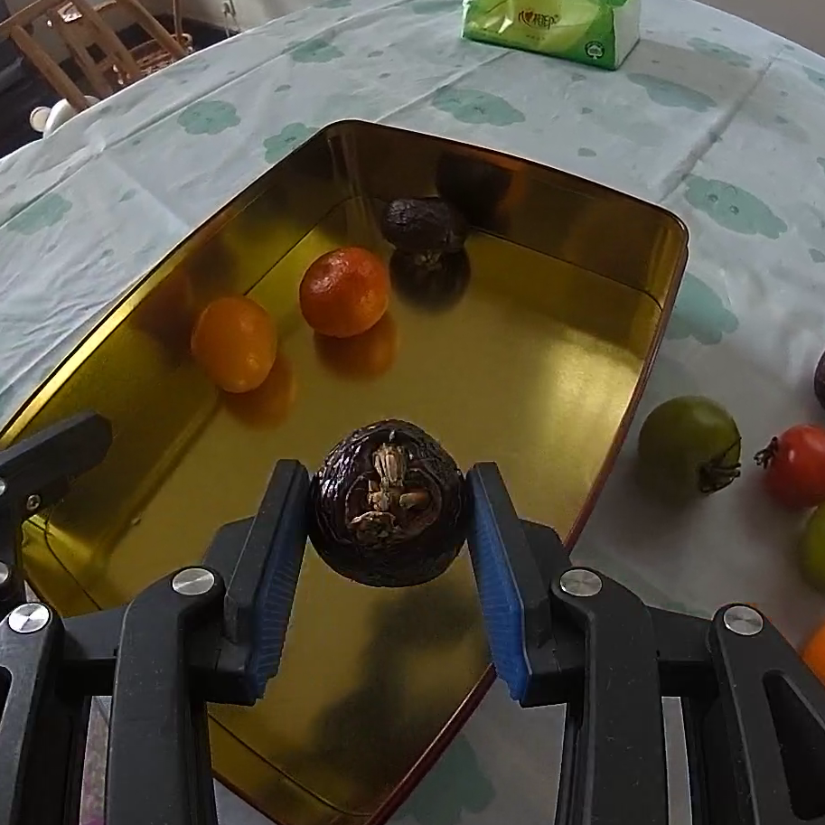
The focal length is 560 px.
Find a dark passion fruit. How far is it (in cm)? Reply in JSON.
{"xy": [389, 496], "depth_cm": 10.7}
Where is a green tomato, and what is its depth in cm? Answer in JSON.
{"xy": [689, 447], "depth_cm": 15.5}
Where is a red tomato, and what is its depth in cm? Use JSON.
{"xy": [805, 460], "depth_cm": 14.9}
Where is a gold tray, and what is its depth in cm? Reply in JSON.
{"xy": [524, 378], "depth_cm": 21.5}
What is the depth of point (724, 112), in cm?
32.6
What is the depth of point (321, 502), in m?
0.112
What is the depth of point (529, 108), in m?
0.343
